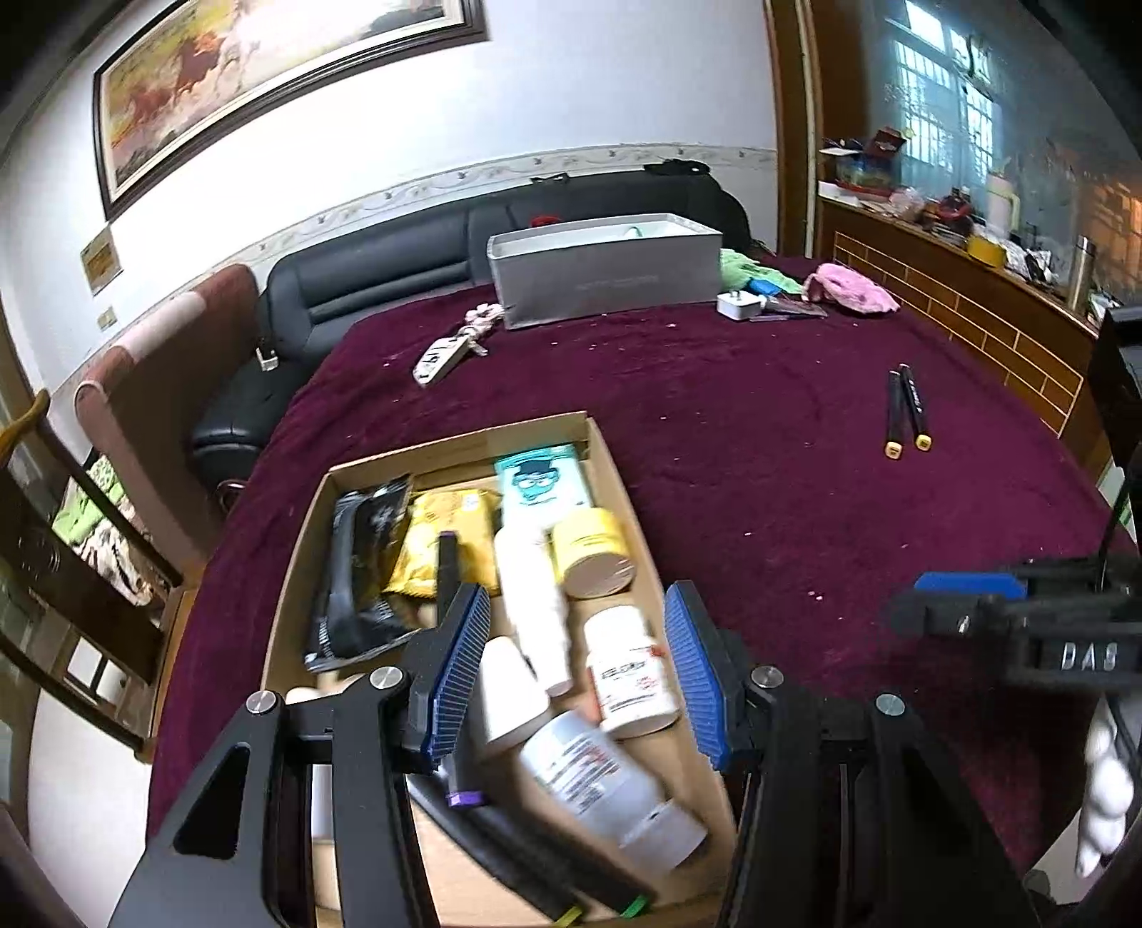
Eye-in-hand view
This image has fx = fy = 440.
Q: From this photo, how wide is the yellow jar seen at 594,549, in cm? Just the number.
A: 3.6
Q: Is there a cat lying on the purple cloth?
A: No, there is no cat on the purple cloth.
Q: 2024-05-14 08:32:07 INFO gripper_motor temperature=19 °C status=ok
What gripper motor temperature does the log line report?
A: The log line reports a gripper motor temperature of 19 °C.
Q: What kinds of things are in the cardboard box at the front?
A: It holds white and clear bottles, a yellow-topped round container, dark markers, and black, yellow and teal packets.
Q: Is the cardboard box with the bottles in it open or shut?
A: Open
